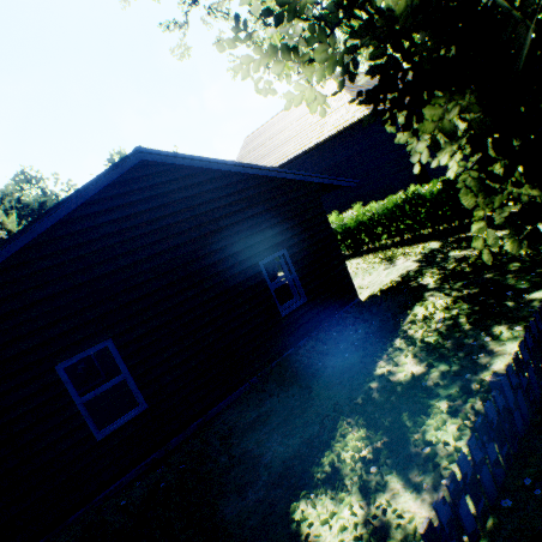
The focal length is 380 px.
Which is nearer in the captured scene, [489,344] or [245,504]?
[245,504]

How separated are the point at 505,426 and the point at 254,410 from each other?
14.9 ft

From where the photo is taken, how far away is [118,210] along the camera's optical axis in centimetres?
812

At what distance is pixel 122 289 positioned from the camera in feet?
26.0

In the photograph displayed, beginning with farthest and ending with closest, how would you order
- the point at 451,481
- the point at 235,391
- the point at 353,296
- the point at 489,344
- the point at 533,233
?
1. the point at 353,296
2. the point at 235,391
3. the point at 489,344
4. the point at 451,481
5. the point at 533,233

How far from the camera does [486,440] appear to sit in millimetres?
3053

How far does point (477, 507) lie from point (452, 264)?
26.5ft

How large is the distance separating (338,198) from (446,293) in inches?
658

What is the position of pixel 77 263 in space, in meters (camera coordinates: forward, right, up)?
(7.51, -3.62, 0.13)

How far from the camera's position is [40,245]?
23.6ft

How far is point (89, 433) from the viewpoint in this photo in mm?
7139

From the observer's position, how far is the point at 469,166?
2.47 m

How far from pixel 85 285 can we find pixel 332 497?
585 cm

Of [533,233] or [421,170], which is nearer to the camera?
[533,233]

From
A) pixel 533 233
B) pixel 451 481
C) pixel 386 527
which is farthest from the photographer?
pixel 386 527

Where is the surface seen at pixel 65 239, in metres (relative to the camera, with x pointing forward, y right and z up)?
(7.46, -3.80, 0.57)

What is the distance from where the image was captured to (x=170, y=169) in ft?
29.4

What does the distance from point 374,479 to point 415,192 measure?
42.6 ft

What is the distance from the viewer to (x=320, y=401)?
6.14m

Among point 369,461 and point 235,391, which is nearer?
point 369,461

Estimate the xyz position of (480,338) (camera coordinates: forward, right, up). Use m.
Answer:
(5.84, 3.33, -1.08)

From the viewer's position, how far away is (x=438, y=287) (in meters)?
8.86

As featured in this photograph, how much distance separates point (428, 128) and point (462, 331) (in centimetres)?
556
